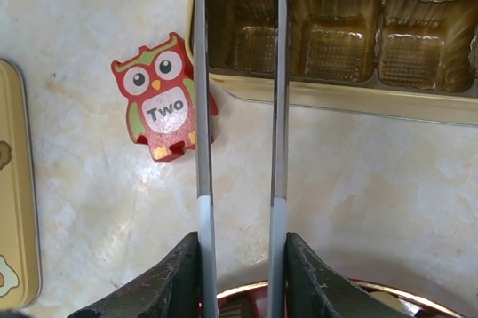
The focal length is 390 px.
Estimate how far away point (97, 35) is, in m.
0.261
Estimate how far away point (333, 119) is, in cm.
23.1
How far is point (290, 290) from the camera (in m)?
0.113
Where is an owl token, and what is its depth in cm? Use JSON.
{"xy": [154, 75], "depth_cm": 23.4}
